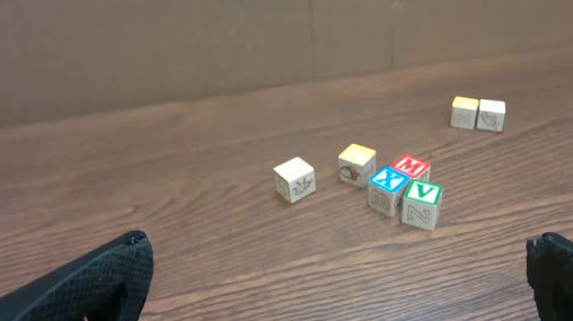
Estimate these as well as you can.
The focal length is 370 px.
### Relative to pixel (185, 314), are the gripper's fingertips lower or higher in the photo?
higher

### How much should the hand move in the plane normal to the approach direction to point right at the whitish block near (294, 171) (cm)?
left 4.2cm, down 13.1cm

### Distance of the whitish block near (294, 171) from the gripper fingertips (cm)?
27.0cm

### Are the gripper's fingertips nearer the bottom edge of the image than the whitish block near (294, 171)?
yes

